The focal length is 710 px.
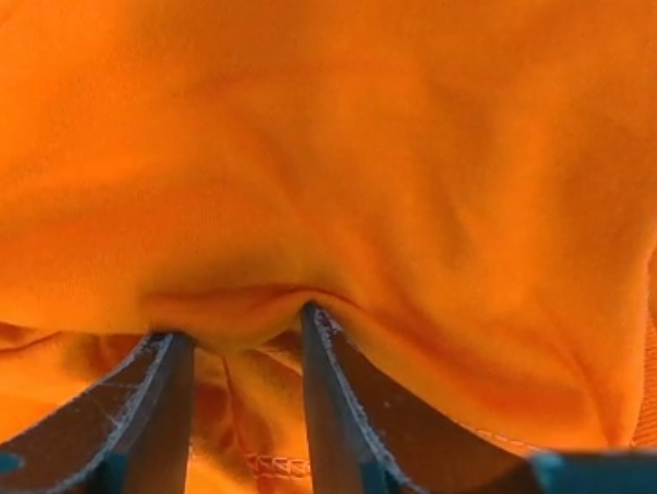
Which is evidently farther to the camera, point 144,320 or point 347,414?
point 144,320

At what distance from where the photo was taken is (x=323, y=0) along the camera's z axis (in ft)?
0.392

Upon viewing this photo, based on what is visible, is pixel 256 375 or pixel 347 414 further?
pixel 256 375

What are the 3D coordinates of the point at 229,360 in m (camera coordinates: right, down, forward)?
(-0.020, 0.023, 0.142)

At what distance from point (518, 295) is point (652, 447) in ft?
0.154

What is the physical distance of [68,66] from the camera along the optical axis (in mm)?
117

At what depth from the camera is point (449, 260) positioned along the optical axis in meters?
0.133

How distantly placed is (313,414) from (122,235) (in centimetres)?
4.7

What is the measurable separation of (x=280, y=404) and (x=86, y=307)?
47 millimetres

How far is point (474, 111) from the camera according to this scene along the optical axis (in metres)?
0.127

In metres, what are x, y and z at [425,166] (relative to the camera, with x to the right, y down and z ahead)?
(0.017, -0.015, 0.130)

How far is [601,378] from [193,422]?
0.082m

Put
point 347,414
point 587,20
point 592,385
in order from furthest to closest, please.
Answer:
point 592,385 → point 587,20 → point 347,414

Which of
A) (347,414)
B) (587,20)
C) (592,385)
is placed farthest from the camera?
(592,385)

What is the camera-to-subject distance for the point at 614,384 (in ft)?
0.464

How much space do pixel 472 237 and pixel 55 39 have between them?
3.20 inches

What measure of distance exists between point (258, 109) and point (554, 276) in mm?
62

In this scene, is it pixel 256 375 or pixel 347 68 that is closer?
pixel 347 68

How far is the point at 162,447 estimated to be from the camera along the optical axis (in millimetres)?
97

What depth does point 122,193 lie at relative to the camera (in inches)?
4.90

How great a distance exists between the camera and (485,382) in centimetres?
14.1

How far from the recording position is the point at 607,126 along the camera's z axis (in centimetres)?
12.6

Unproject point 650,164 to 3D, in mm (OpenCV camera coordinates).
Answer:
(55, -14, 126)
